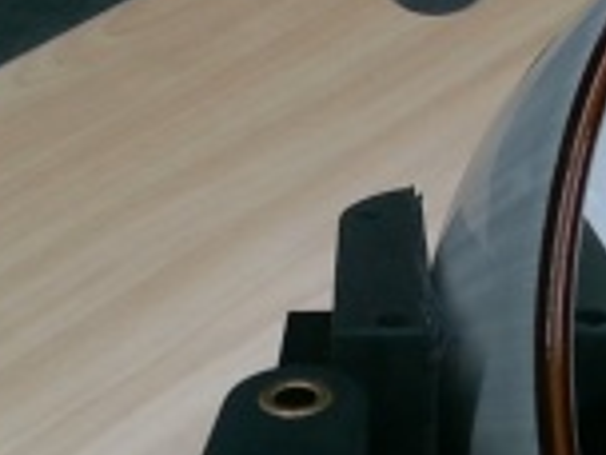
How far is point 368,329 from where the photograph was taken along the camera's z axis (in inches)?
3.34

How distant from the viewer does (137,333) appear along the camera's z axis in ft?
1.109

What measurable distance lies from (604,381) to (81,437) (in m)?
0.266

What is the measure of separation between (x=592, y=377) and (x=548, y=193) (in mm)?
18

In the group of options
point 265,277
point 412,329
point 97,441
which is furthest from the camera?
point 265,277

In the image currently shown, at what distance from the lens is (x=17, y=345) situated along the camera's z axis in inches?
13.44

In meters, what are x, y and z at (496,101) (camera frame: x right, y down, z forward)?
(0.087, -0.056, 0.384)

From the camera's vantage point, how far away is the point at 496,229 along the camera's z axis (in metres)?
0.091

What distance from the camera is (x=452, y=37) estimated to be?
16.12 inches

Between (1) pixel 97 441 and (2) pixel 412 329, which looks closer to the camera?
(2) pixel 412 329

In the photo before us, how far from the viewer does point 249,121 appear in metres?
0.393

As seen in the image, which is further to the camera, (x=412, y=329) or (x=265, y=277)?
(x=265, y=277)

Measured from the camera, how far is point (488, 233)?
0.306ft

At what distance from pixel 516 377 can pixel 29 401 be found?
279mm

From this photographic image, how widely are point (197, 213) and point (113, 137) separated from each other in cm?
5.8

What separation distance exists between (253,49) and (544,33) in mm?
137

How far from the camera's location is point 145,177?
1.252 ft

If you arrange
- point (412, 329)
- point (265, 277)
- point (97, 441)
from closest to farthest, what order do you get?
point (412, 329) < point (97, 441) < point (265, 277)

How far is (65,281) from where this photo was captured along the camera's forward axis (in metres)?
0.356

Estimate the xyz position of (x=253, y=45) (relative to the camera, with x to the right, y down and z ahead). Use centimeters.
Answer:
(-2.2, -8.4, 41.9)

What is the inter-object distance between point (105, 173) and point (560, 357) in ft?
1.077

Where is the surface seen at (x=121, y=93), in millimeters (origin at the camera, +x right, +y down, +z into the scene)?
(-80, -59, 409)
